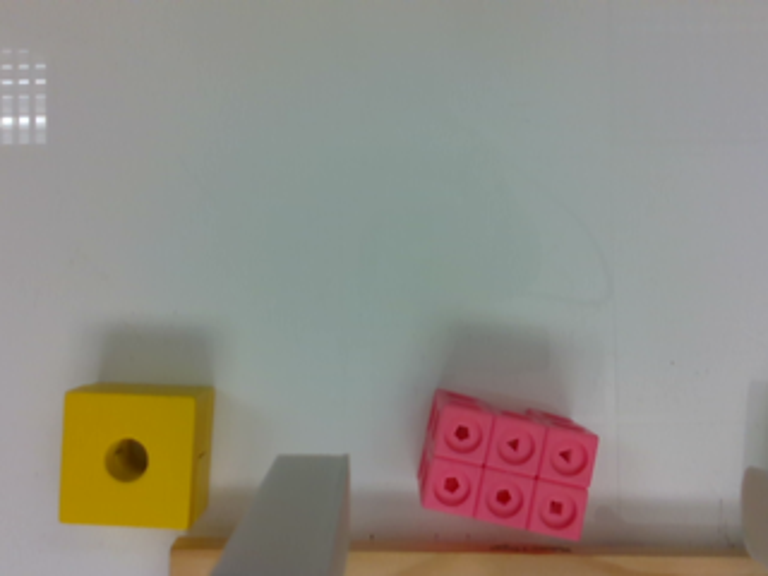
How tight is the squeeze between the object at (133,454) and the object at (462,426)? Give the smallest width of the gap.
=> 8.7 cm
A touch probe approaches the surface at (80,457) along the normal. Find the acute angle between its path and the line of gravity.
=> 1 degree
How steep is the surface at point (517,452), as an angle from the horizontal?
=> 10 degrees
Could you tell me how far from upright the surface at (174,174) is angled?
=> 90 degrees
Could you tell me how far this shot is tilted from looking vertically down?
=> 0 degrees
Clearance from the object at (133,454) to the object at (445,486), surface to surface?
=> 8.4 cm
